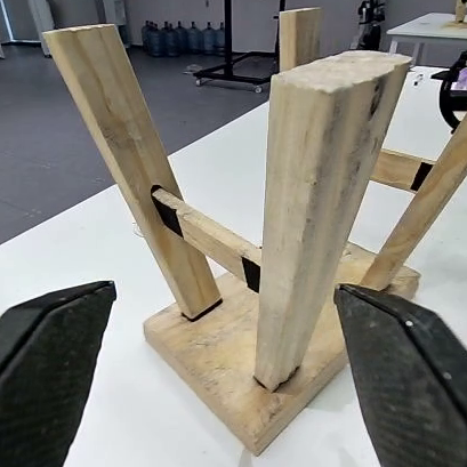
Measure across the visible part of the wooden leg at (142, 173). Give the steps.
Real size ≈ 19.8 cm
Edges: (78, 28), (204, 312)
Size in pixels = sqrt((204 - 78)^2 + (312 - 28)^2) = 311 px
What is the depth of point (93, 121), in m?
0.172
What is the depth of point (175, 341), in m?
0.277
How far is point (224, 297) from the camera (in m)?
0.314
